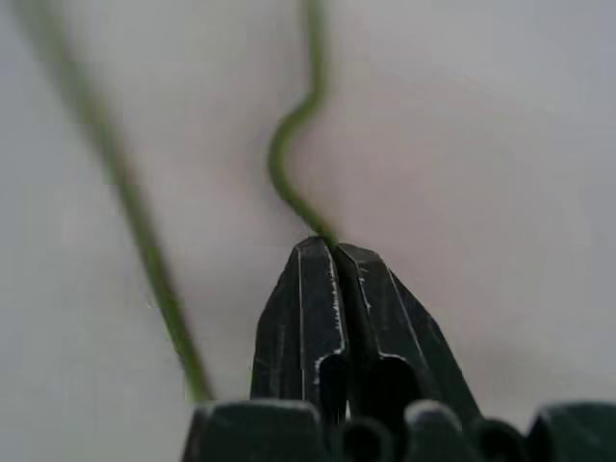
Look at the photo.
The spot at pixel [334, 122] or the spot at pixel [437, 343], which one's closer? Answer: The spot at pixel [437, 343].
The spot at pixel [156, 232] or the spot at pixel [396, 316], which one's closer? Answer: The spot at pixel [396, 316].
What's the range from the camera to the spot at pixel [299, 218]? Answer: 10 centimetres.
What distance separates the spot at pixel [342, 209] from the camera? Answer: 10 centimetres.
How far from the camera would you say the spot at pixel [320, 61] is? Answer: 10 centimetres.
